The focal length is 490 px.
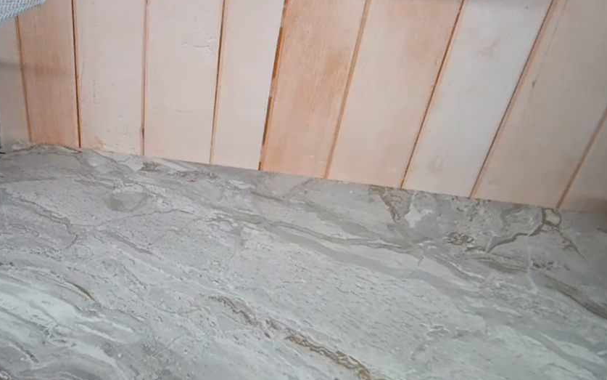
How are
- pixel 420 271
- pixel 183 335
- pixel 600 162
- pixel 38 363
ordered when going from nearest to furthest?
pixel 38 363, pixel 183 335, pixel 420 271, pixel 600 162

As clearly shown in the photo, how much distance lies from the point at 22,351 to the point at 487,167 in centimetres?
43.3

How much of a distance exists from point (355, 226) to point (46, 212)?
0.810 ft

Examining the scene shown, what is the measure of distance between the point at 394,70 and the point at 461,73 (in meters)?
0.055

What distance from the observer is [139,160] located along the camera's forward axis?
445 millimetres

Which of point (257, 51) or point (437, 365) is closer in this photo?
point (437, 365)

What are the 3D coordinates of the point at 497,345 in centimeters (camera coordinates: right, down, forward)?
(11.3, 9.1, 33.1)

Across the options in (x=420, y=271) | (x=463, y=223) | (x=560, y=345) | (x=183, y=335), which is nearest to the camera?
(x=183, y=335)

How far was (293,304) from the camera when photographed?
0.320m

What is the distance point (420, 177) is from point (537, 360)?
0.718 feet

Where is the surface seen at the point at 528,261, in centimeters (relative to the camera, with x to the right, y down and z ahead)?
(16.0, 5.4, 42.0)

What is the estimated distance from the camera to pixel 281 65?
0.464m

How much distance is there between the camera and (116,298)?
0.936 ft

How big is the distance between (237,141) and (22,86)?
0.718 ft

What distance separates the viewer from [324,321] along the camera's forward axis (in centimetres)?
31.3

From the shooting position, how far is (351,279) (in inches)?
14.00

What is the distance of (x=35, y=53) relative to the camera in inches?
17.10

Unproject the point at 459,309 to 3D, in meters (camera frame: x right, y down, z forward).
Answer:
(0.098, 0.076, 0.353)

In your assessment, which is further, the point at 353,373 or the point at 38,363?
the point at 353,373

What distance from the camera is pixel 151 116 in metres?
0.468

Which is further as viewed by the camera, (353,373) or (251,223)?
(251,223)

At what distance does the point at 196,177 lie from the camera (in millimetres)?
438

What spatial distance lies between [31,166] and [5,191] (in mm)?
45
